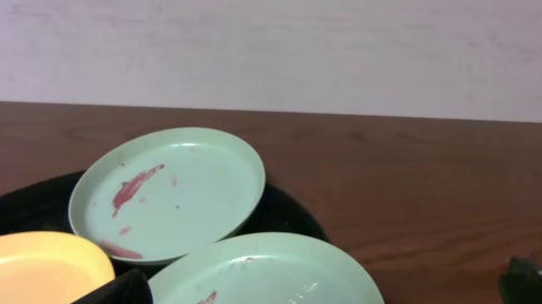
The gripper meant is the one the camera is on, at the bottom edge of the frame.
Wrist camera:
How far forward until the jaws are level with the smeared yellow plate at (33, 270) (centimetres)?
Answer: approx. 15 centimeters
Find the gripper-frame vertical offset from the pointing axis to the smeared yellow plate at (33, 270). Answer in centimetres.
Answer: down 13 centimeters
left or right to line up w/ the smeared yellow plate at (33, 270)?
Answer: left
